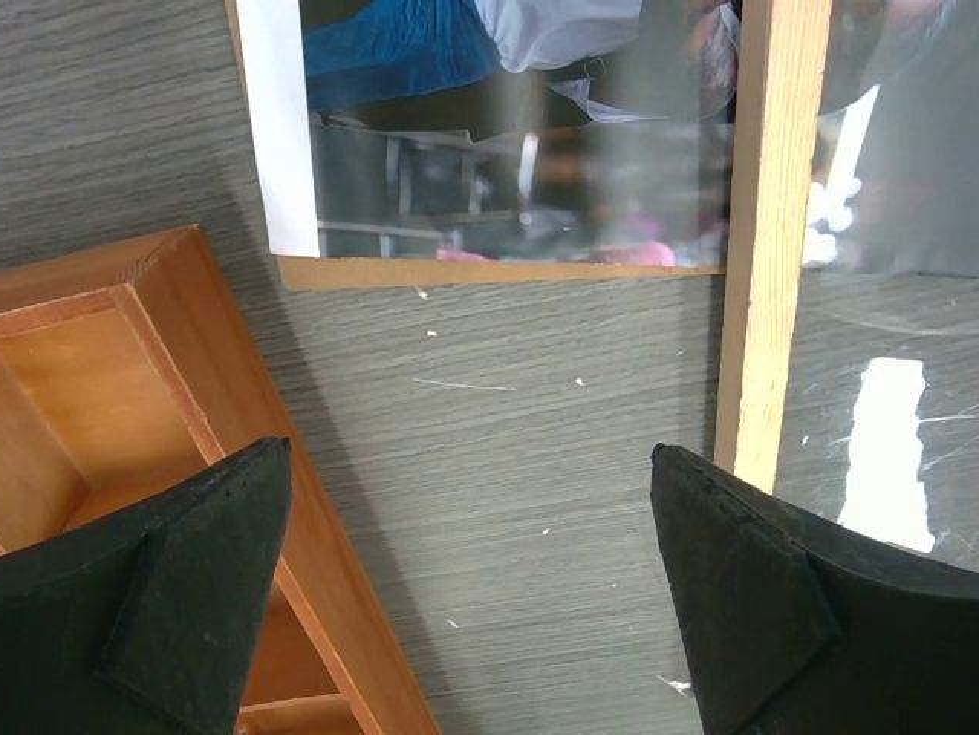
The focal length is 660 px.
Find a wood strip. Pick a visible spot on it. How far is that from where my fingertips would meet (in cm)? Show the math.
Where the fingertips would meet: at (469, 451), depth ≈ 14.9 cm
Wood strip: at (748, 383), depth ≈ 21.0 cm
Ahead = object depth - fingertip depth = 21.0 - 14.9 = 6.1 cm
Right of the fingertips ≈ 8.8 cm
Down from the fingertips ≈ -1.4 cm
Distance = √(ahead² + right² + down²) = √(6.1² + 8.8² + (-1.4)²) = 10.8 cm
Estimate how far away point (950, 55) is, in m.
0.181
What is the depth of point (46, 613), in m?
0.065
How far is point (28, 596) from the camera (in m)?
0.063
